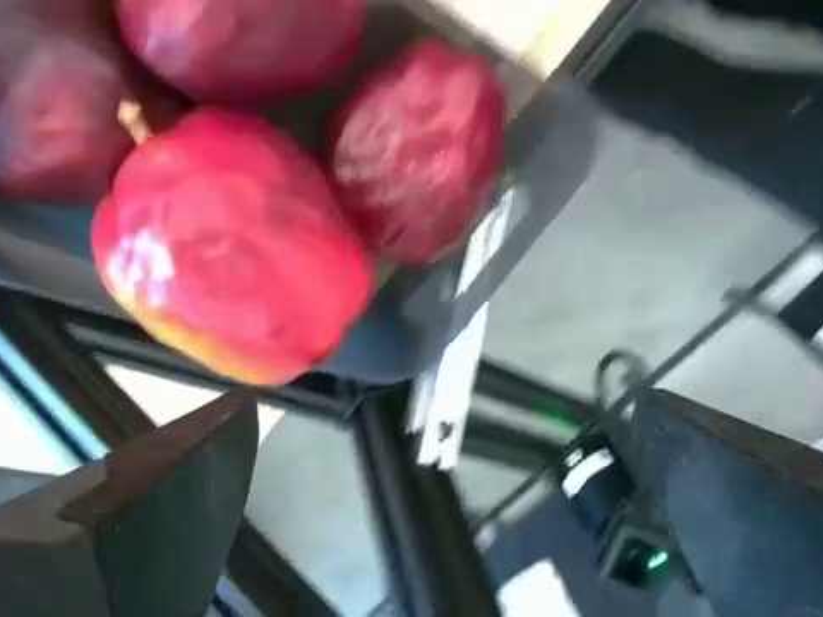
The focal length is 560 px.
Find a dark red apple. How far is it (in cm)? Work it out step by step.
Pixel: (415, 165)
Endpoints: (342, 114), (491, 185)
Size in pixels = sqrt((491 - 342)^2 + (185 - 114)^2) = 165 px
Real size ≈ 6.3 cm
Distance = focal length * real size / size in pixels = 560 * 6.3 / 165 = 21.4 cm
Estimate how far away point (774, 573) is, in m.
0.071
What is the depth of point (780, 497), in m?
0.069
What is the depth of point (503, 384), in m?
0.405
